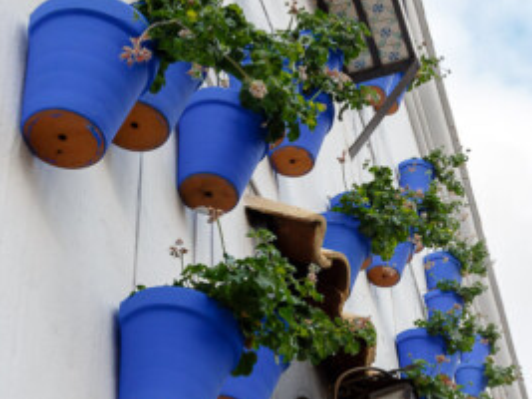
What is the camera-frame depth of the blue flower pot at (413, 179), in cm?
1177.3
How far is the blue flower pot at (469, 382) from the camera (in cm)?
1218.0
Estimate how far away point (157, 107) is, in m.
4.535
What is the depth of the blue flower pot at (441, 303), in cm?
1177.3
